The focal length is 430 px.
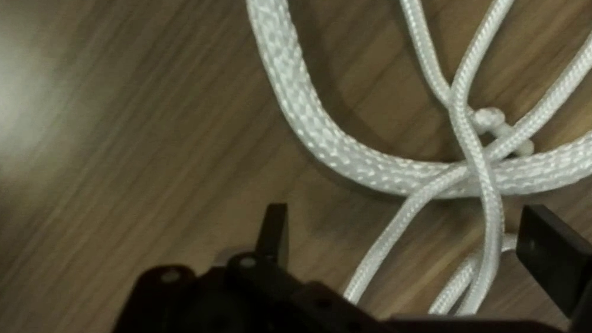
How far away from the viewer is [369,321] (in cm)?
8.6

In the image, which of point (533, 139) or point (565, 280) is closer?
point (565, 280)

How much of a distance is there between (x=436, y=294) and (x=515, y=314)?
3.8cm

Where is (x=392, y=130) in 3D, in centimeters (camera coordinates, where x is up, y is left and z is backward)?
(1.4, -3.7, -16.5)

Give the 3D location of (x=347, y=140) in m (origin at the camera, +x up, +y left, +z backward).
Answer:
(0.010, -0.019, -0.157)

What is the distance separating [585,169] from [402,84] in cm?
7.5

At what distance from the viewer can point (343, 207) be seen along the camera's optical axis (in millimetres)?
176

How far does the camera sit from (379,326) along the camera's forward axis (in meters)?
0.08

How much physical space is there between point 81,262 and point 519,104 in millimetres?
187

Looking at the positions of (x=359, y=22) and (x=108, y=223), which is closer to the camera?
(x=359, y=22)

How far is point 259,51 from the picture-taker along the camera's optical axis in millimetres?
151

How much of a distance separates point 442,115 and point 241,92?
0.252 feet

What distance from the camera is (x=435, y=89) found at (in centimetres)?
15.6

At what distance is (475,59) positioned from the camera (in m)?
0.15

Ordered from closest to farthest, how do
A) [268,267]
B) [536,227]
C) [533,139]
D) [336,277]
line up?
[268,267], [536,227], [533,139], [336,277]

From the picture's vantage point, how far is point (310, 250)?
18.2cm

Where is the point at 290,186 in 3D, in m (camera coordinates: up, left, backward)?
(-0.008, 0.002, -0.173)

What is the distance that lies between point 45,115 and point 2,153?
2.4cm

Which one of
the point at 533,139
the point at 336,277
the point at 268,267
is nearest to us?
the point at 268,267

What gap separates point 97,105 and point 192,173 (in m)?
0.04

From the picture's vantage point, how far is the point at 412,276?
0.18 m

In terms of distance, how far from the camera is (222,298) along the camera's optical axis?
0.370 ft

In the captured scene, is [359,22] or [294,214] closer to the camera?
[359,22]
